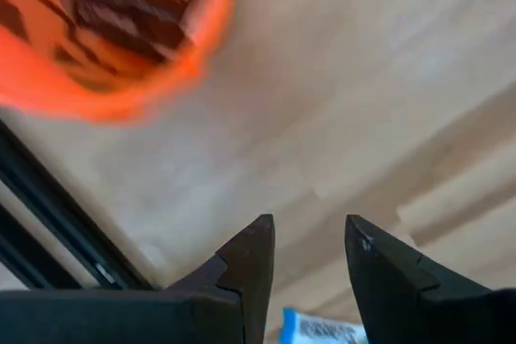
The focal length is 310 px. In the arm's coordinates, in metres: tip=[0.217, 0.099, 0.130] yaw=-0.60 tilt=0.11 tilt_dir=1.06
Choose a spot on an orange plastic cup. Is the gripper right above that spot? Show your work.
Orange plastic cup: at (21, 80)
Where the gripper would land: (299, 157)
Gap right in the picture ~ -0.131 m
Gap up in the picture ~ 0.055 m
Picture right, in the arm's axes = (cos(yaw), sin(yaw)) = (cos(-0.60), sin(-0.60)) = (0.825, -0.565)
Picture up, in the arm's axes = (-sin(yaw), cos(yaw)) = (0.565, 0.825)
Move = gap right * picture right + gap up * picture up = -0.131 * (0.825, -0.565) + 0.055 * (0.565, 0.825) = (-0.077, 0.119) m
Goal = tip + move = (0.217, 0.099) + (-0.077, 0.119) = (0.140, 0.218) m
Distance to move = sqrt((-0.077)**2 + 0.119**2) = 0.142 m
Lined up (within 0.02 m)? 0.142 >= 0.02, so no
